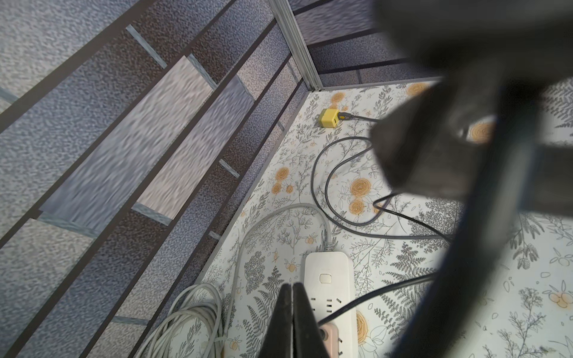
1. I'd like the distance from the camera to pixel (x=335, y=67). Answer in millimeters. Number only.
625
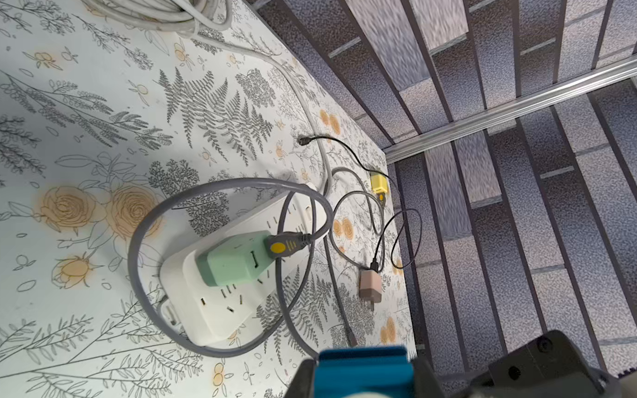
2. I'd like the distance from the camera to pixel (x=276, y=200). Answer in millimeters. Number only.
364
